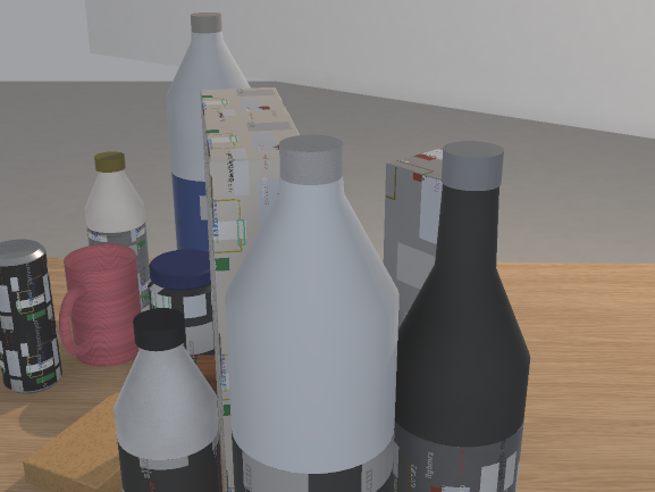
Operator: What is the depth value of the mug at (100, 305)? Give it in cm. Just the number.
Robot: 79.5
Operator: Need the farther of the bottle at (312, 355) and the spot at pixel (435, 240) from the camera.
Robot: spot at pixel (435, 240)
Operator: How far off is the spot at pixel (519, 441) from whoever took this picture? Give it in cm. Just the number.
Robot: 47.4
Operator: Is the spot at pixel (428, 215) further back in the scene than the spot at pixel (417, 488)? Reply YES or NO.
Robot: YES
